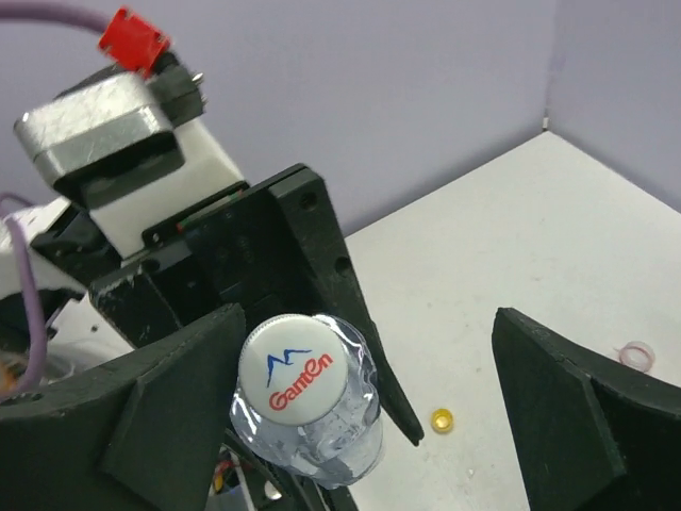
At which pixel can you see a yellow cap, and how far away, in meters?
443,421, 0.624m
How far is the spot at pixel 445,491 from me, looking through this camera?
0.571m.
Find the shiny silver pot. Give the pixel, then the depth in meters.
I don't see the shiny silver pot anywhere in the frame.
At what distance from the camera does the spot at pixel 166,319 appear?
The spot at pixel 166,319 sits about 0.184m away.
